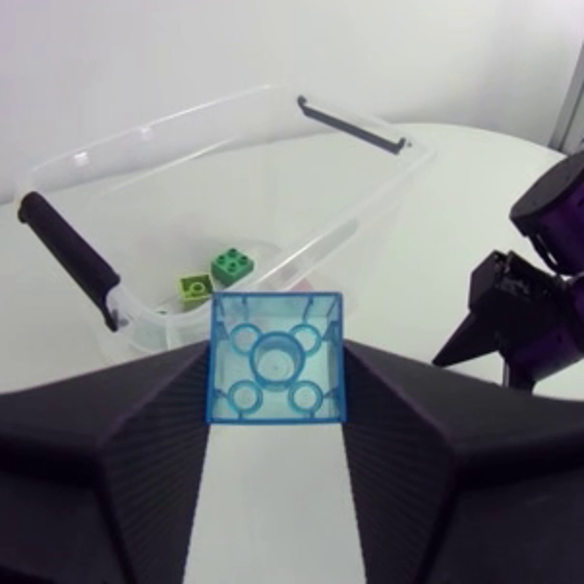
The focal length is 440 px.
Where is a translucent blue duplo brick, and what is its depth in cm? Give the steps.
Position in the image: (275, 364)
Edges: (276, 292), (276, 422)
Apparent size = 422 - 292 = 130 px
Actual size ~ 3.2 cm
Depth = focal length * actual size / apparent size = 440 * 3.2 / 130 = 10.8 cm
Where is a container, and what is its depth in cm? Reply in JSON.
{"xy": [265, 176], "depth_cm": 46.2}
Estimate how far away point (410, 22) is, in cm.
72.0
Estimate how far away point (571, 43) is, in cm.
104.8
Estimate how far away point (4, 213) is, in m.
0.508
